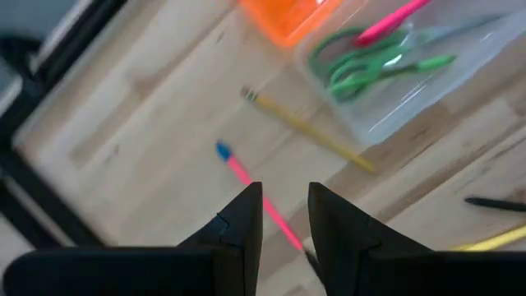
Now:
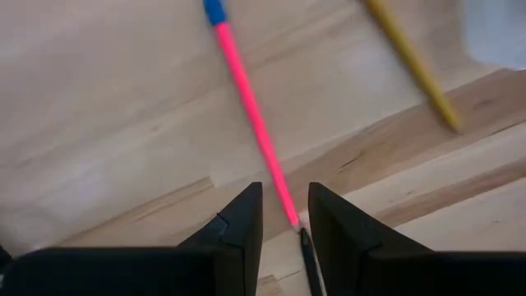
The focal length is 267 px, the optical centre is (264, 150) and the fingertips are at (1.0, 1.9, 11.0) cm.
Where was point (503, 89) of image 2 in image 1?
[393, 142]
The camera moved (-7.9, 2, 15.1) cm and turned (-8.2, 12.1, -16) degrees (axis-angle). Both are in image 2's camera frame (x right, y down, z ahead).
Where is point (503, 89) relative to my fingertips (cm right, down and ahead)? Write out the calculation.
In image 1: (393, 142)
Lens distortion: small
With the camera's turn undone = (393, 142) rotated by (8.2, -12.1, 16) degrees = (333, 132)
Disparity in x = 333 − 503 = -170 px
Pixels from centre = 333 − 264 = 69 px
Depth = (focal length × move right − pixels from centre × move ahead) / disparity = (267 × (-7.9) − 69 × 15.1) / (-170) = (-2109.3 − 1041.9) / (-170) = -3151.2 / (-170) = 18.5 cm
Right of the camera ≈ 16.8 cm
Down from the camera ≈ -4.3 cm
From the fingertips = (right, down, depth) − fingertips = (16.8, -4.3, 18.5) − (1.0, 1.9, 11.0) = (15.8, -6.2, 7.5) cm
Between the fingers? no
